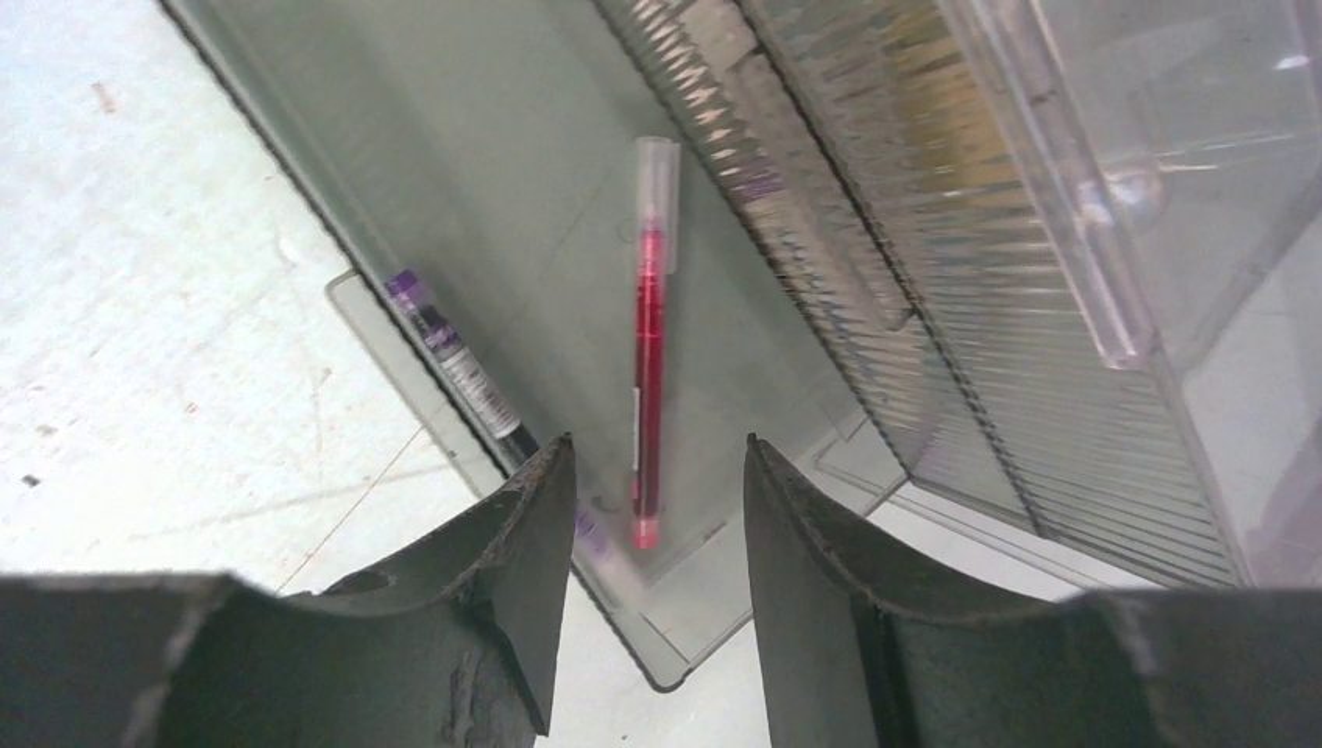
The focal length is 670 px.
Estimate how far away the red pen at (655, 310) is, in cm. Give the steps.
Real size ≈ 14.4 cm
Edge pixels: (653, 546), (658, 138)
Apparent size = √((658 - 653)² + (546 - 138)²) = 408 px
Distance from the camera = focal length · real size / apparent size = 670 · 14.4 / 408 = 23.6 cm
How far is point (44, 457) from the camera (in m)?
0.180
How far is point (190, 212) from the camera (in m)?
0.185
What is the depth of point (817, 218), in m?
0.161
